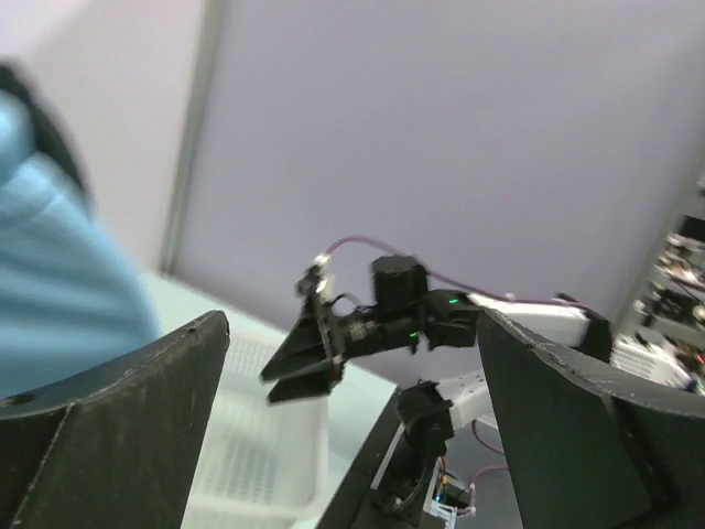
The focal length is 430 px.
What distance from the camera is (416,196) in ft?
2.988

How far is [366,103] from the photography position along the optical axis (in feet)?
2.983

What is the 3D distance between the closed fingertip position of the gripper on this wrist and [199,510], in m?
0.384

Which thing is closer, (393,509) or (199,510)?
(199,510)

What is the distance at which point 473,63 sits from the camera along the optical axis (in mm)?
830

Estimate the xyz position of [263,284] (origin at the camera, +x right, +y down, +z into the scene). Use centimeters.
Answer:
(-22.8, 4.2, 106.5)

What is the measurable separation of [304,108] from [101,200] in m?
0.477

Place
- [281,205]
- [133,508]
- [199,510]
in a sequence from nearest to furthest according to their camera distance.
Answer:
[133,508]
[199,510]
[281,205]

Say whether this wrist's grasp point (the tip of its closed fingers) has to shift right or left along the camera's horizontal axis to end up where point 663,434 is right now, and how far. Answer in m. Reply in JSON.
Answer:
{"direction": "right", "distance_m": 0.045}

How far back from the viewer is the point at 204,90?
40.54 inches

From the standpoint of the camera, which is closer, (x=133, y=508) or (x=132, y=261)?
(x=133, y=508)

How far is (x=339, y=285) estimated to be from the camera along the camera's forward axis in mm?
1002

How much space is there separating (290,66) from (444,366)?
0.752 metres

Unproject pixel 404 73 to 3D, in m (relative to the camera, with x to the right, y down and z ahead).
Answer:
(0.099, -0.396, 0.873)

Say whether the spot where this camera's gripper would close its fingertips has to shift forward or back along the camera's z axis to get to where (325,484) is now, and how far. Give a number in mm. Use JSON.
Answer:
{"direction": "forward", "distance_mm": 337}

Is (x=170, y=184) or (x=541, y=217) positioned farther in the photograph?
(x=170, y=184)

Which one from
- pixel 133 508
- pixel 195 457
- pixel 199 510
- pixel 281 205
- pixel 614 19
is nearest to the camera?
pixel 133 508

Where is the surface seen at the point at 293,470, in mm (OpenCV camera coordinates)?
(-85, 273, 579)

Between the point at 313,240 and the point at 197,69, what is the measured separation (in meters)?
0.487

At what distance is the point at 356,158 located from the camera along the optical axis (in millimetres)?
936

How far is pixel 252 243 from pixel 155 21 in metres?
0.504

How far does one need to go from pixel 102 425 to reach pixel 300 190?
37.06 inches

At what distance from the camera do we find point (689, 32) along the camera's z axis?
0.715 metres

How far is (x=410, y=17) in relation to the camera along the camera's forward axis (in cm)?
85.3

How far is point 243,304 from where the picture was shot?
1.093 meters

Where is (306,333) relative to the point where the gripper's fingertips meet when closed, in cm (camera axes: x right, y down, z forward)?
(-5.7, 6.0, 36.0)

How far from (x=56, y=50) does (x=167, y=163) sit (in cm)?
34.9
